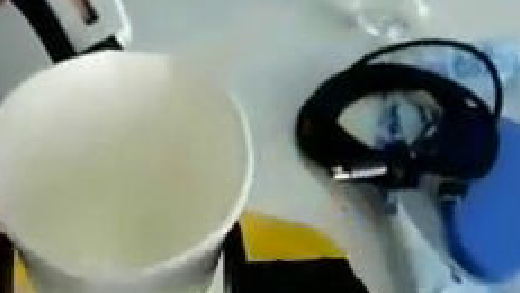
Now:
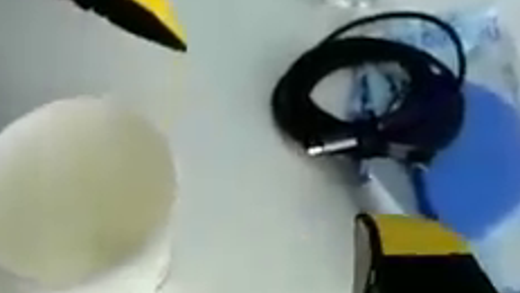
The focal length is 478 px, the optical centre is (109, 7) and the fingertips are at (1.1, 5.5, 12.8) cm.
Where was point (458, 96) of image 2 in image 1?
[493, 130]
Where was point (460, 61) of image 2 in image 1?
[496, 93]
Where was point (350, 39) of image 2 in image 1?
[379, 65]
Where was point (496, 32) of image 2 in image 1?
out of view
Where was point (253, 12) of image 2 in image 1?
[279, 35]
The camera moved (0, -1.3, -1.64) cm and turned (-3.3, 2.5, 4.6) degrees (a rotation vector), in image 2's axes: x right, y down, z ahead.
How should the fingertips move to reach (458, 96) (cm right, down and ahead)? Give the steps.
Same point in image 1: (493, 130)
Lens distortion: too large to triangulate
Estimated depth ~ 20.3 cm
Right of the camera ~ 18.7 cm
Down from the camera ~ 4.8 cm
Offset = (right, down, depth) - fingertips = (18.7, 4.8, 20.3) - (1.1, 5.5, 12.8) = (17.6, -0.7, 7.5) cm
If I closed now, would that point be between the fingertips? no
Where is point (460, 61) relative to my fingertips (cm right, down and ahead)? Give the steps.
Same point in image 1: (496, 93)
Lens distortion: noticeable, but triangulation still works here
Corrected for the turn = (496, 93) rotated by (3.3, -2.5, -4.6) degrees = (465, 33)
Disparity in y = 33 - 61 = -28 px
Pixels from centre = 33 - 7 = 26 px
Depth = (focal length * move down - pixels from centre * move ahead) / disparity = (478 * (-1.3) - 26 * (-1.64)) / (-28) = (-621.4 - (-42.64)) / (-28) = -578.76 / (-28) = 20.7 cm
Right of the camera ~ 19.0 cm
Down from the camera ~ 2.9 cm
Offset = (right, down, depth) - fingertips = (19.0, 2.9, 20.7) - (1.1, 5.5, 12.8) = (17.9, -2.6, 7.9) cm
If I closed now, would that point be between the fingertips? no
